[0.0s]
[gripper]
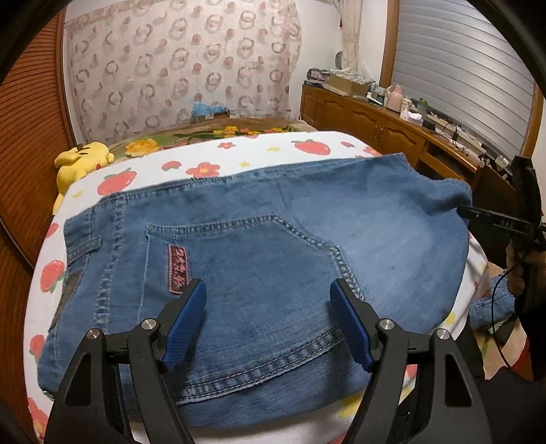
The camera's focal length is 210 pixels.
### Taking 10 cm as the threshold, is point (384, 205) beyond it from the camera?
Yes.

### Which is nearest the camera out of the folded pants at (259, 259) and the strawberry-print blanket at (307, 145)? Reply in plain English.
The folded pants is closer.

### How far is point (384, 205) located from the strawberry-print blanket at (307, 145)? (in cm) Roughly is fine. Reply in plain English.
About 21 cm, straight-line.

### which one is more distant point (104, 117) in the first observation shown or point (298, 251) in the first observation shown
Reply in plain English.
The farther one is point (104, 117) in the first observation shown.

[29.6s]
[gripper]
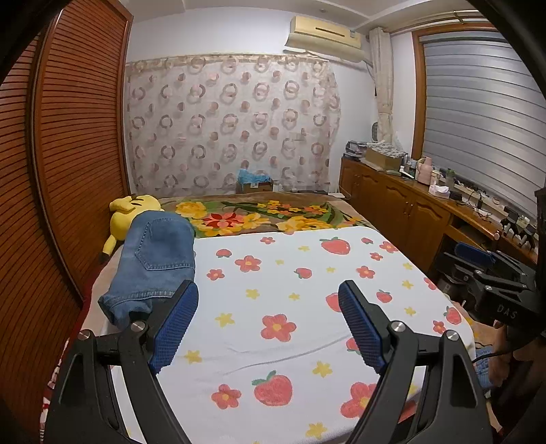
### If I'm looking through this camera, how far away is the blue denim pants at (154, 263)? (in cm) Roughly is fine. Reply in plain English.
31 cm, roughly.

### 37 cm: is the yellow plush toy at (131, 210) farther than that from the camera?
Yes.

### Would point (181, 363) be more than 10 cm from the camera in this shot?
Yes.

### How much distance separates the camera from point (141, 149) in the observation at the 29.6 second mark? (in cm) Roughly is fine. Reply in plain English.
Close to 166 cm.

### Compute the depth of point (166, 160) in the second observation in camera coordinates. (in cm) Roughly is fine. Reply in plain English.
Roughly 177 cm from the viewpoint.

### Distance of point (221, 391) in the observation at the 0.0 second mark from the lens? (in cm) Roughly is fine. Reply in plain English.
About 8 cm.

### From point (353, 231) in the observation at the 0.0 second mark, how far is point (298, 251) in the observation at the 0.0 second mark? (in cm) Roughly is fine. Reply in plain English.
7 cm or so.

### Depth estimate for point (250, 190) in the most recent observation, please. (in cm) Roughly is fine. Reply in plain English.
185 cm from the camera.

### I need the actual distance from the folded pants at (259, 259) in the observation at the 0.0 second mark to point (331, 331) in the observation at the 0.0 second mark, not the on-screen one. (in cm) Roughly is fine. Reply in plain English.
It's about 8 cm.

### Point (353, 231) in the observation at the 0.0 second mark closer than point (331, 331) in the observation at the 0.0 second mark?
No.

